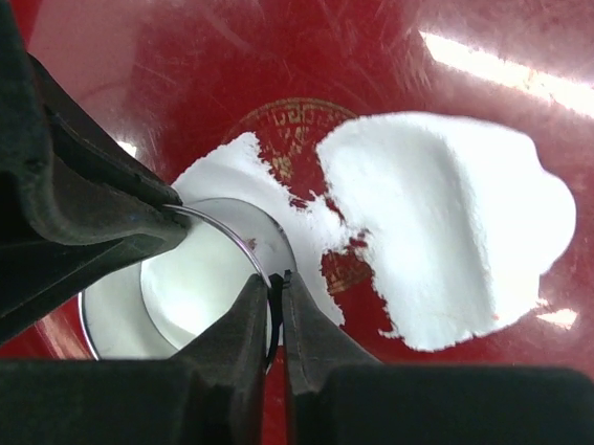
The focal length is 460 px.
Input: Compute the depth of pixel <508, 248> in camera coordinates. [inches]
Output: About 5.3 in.
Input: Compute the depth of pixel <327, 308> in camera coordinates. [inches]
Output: About 6.5 in.
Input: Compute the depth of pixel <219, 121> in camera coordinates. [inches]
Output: About 6.3 in.
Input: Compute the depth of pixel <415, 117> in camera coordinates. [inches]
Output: About 5.5 in.
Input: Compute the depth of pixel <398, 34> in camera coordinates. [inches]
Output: About 5.5 in.
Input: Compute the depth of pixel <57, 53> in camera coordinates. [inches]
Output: About 6.8 in.
